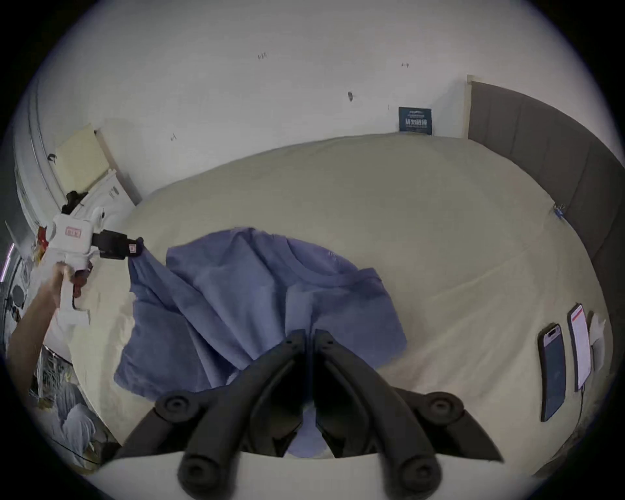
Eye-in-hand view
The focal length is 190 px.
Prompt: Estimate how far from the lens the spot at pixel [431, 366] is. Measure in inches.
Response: 5.9

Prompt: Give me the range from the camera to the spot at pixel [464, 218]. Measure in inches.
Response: 10.4

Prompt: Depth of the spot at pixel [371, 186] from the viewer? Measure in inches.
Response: 15.1

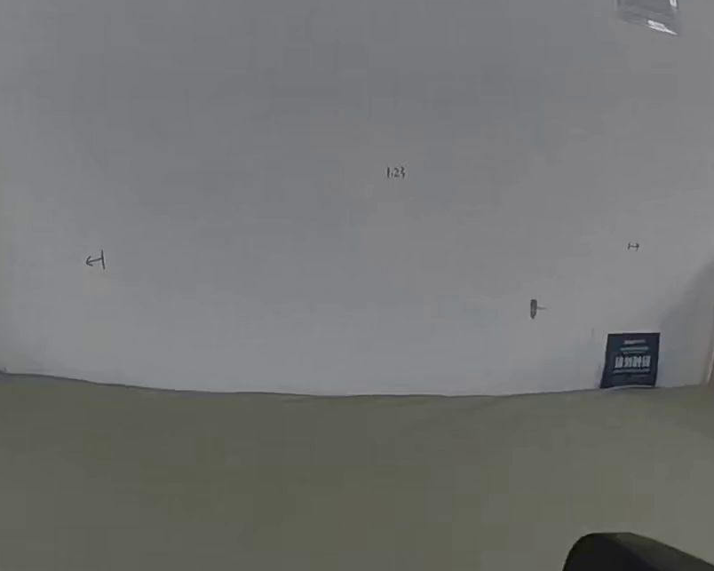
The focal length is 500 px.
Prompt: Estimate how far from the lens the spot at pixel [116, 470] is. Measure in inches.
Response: 25.4

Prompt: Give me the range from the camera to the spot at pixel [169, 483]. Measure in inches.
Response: 24.8

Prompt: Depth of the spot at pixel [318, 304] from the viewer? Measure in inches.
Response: 41.4

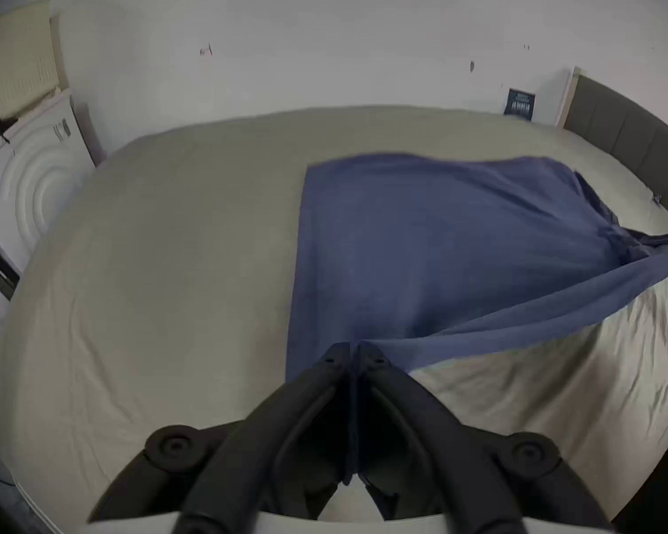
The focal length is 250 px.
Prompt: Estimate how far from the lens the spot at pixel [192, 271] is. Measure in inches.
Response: 11.9

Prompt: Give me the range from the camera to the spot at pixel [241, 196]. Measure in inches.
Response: 15.7

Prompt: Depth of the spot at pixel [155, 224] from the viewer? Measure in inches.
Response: 14.5

